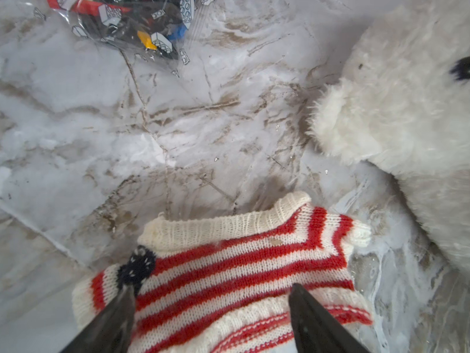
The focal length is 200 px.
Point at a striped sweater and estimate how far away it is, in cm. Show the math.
Pixel: (217, 271)
Endpoints: (73, 307), (347, 259)
Apparent size = sqrt((347 - 73)^2 + (307 - 259)^2) = 278 px
True size ≈ 18.1 cm
Depth = focal length * true size / apparent size = 200 * 18.1 / 278 = 13.0 cm
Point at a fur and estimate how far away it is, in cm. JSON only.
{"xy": [409, 119], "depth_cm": 13.5}
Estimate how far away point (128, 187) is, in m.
0.149
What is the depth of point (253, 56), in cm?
18.6
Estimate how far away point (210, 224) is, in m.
0.140
